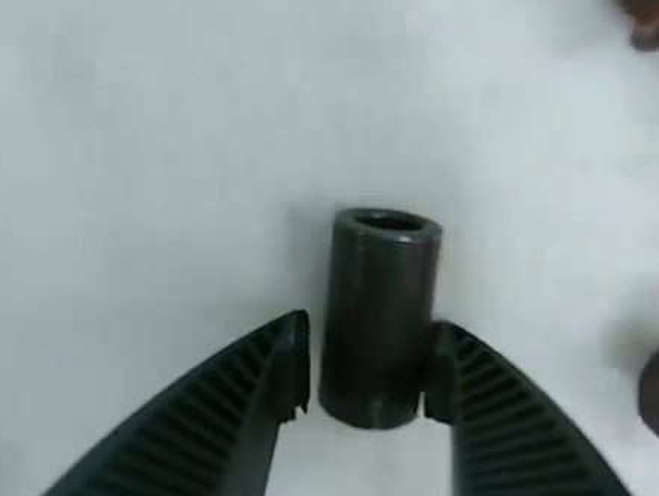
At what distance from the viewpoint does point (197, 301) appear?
0.446ft

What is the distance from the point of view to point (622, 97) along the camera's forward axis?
11.3 cm

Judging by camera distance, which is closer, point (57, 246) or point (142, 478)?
point (142, 478)

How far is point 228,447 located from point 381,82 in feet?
0.218

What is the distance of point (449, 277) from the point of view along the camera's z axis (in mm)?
127

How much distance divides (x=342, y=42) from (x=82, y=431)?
0.099m

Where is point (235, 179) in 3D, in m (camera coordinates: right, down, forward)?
(-0.018, -0.013, 0.128)

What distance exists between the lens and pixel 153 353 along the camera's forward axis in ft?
0.463

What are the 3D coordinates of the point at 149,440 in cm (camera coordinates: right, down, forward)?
(-2.5, 2.7, 9.5)

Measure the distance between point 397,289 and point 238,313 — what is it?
37mm

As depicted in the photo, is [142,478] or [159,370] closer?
[142,478]

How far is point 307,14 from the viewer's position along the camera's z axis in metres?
0.117

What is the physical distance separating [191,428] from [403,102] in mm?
65

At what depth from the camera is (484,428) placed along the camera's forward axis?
0.096 meters

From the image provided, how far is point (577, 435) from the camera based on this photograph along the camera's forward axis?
0.313 feet

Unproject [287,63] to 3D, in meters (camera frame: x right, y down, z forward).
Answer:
(-0.007, -0.033, 0.120)

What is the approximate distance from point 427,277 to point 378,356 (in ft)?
0.053

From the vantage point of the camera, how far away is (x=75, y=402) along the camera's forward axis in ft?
0.481

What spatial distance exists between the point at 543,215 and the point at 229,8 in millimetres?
68

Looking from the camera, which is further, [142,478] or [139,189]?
[139,189]

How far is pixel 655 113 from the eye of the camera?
114mm
